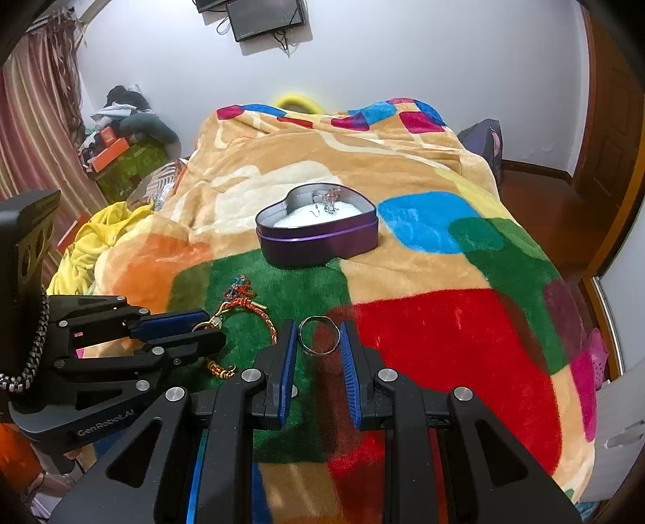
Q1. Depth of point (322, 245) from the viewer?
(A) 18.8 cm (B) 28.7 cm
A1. (A) 18.8 cm

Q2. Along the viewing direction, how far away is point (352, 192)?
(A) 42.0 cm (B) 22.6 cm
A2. (B) 22.6 cm

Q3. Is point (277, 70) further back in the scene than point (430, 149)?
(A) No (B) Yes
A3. (B) Yes

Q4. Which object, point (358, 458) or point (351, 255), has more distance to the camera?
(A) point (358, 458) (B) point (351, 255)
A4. (B) point (351, 255)

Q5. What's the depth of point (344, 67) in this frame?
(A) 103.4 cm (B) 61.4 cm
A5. (A) 103.4 cm

